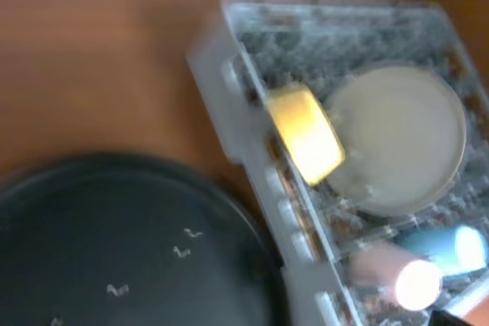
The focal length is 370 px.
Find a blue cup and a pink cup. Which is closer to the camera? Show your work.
Blue cup: at (441, 247), depth ~ 46.9 cm
Pink cup: at (397, 277), depth ~ 41.3 cm
Depths: 41.3 < 46.9
Closer: pink cup
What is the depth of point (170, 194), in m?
0.42
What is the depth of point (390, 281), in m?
0.42
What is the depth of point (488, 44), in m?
0.71
